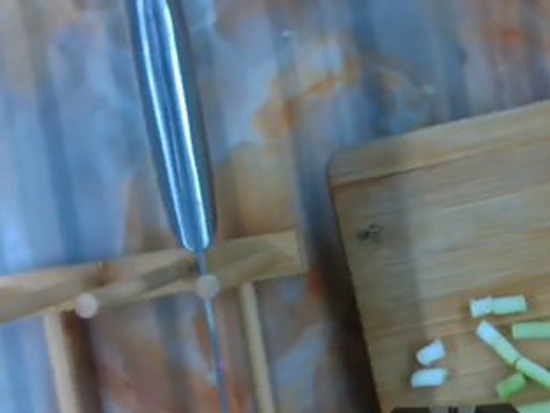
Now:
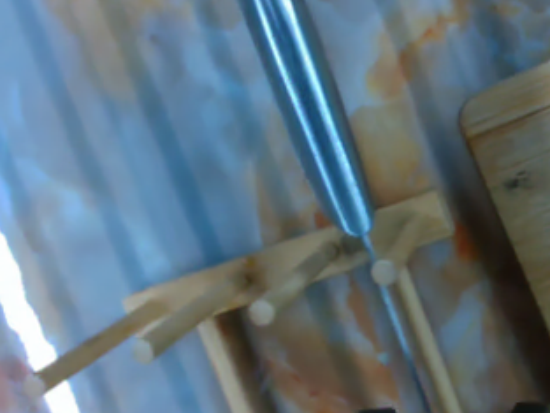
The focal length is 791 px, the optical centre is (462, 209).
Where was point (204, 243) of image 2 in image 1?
[68, 242]
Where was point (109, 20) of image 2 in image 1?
[24, 21]
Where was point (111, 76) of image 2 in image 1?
[14, 72]
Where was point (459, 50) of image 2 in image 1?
[340, 107]
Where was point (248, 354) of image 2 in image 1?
[89, 356]
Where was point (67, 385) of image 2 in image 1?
out of view
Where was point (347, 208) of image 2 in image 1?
[190, 224]
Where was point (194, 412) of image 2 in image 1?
[25, 404]
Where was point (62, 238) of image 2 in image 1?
out of view
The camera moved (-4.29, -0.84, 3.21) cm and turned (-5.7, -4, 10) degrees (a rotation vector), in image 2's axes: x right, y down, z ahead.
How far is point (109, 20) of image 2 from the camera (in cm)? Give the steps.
Match in image 1: (24, 21)
Lens distortion: small
Without the rotation = (24, 21) rotated by (5.7, 4, -10) degrees = (52, 19)
Shift in x = 52 - 109 = -57 px
Pixels from centre = 52 - 462 = -410 px
Depth = (focal length * move right - pixels from centre * move ahead) / shift = (791 * (-4.29) - (-410) * 3.21) / (-57) = (-3393.39 - (-1316.1)) / (-57) = -2077.29 / (-57) = 36.4 cm
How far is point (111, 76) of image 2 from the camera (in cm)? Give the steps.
Match in image 1: (14, 72)
Lens distortion: small
Without the rotation = (14, 72) rotated by (5.7, 4, -10) degrees = (54, 71)
Shift in x = 54 - 111 = -57 px
Pixels from centre = 54 - 462 = -408 px
Depth = (focal length * move right - pixels from centre * move ahead) / shift = (791 * (-4.29) - (-408) * 3.21) / (-57) = (-3393.39 - (-1309.68)) / (-57) = -2083.71 / (-57) = 36.6 cm
